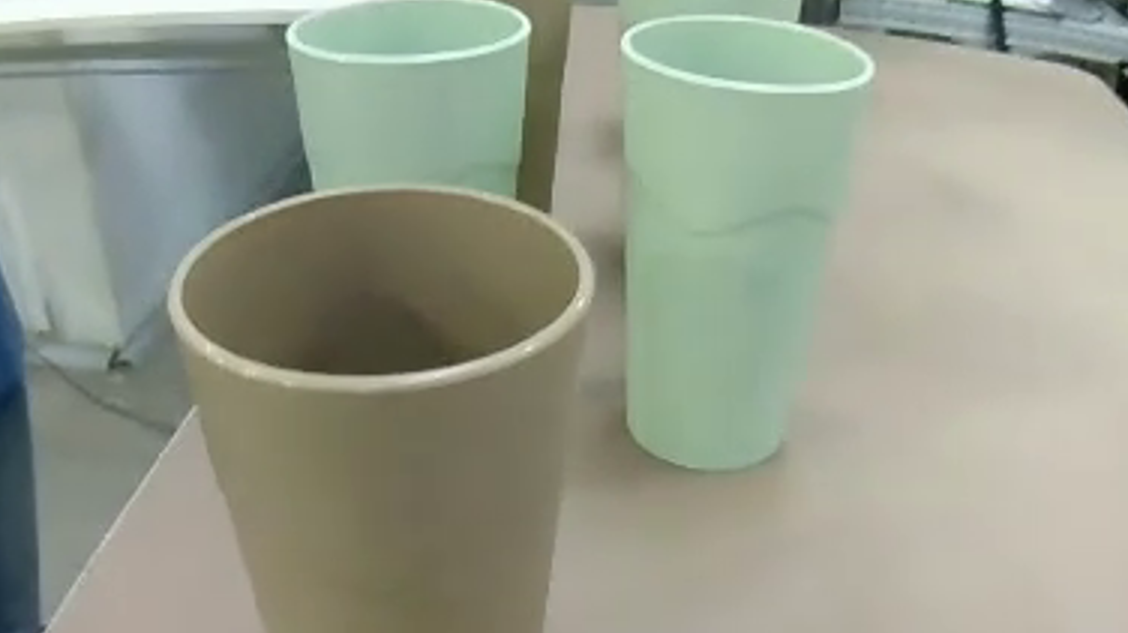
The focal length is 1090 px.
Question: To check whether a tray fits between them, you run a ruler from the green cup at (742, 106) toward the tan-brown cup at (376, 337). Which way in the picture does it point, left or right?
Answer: left

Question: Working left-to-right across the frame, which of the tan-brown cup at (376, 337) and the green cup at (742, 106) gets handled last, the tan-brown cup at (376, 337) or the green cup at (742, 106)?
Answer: the green cup

